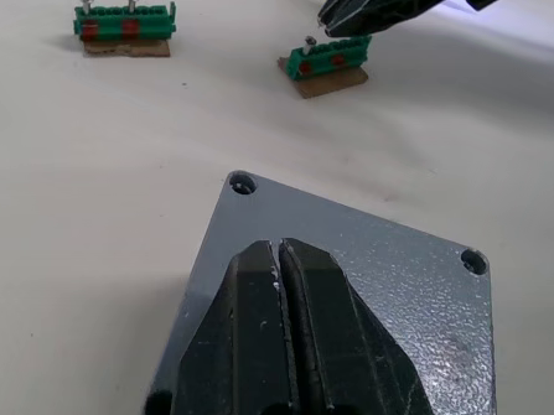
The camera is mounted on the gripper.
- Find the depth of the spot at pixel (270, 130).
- approximately 23 cm
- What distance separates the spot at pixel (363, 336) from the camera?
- approximately 7 cm
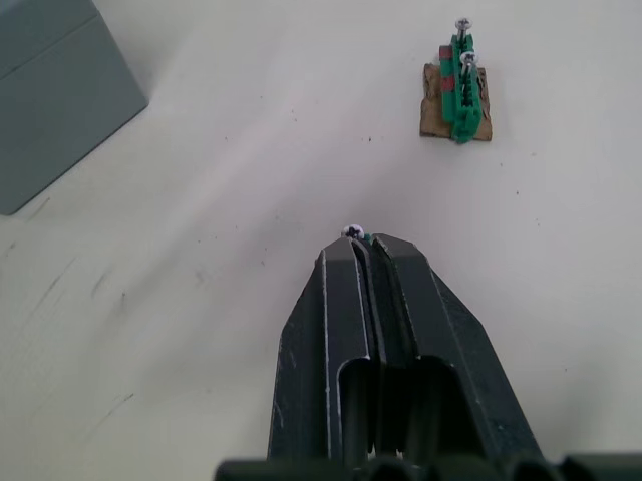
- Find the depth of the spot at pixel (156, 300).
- approximately 12 cm
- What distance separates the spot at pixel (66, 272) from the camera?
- approximately 13 cm
